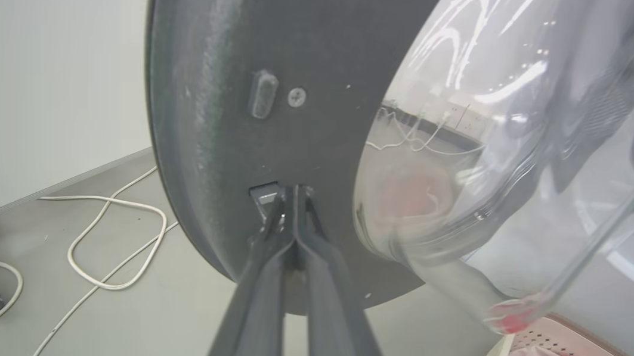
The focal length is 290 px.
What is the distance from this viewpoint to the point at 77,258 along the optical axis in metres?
0.622

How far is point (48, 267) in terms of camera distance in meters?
0.602

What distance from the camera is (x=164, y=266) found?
0.636 meters

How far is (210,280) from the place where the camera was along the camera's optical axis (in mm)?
620

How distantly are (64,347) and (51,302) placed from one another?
0.346 ft

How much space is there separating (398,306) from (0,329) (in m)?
0.758

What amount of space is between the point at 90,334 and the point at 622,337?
0.919m

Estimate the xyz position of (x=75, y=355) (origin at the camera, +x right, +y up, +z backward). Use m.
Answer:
(-0.422, -0.311, -0.483)

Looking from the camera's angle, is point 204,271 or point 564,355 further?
point 204,271

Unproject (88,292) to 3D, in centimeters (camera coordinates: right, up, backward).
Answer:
(-46.2, -23.3, -56.8)

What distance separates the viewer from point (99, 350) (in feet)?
1.622

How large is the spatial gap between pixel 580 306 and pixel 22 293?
1.041 m

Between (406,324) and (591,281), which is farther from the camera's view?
(406,324)

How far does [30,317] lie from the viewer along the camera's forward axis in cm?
51.7

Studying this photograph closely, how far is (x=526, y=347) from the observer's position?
1.639 feet

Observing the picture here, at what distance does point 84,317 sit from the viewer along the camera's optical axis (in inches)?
21.12

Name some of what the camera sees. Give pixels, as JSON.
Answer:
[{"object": "white cable", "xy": [109, 206]}, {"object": "door", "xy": [240, 57]}]
